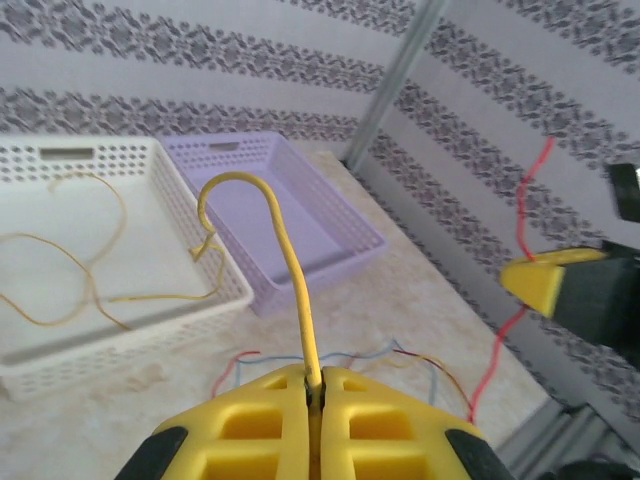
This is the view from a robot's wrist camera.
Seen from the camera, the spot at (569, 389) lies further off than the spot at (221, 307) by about 0.270 metres.
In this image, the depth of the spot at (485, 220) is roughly 0.796 metres.
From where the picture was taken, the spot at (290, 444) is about 0.060 metres away.
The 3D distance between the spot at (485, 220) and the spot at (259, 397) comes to 0.810 metres.
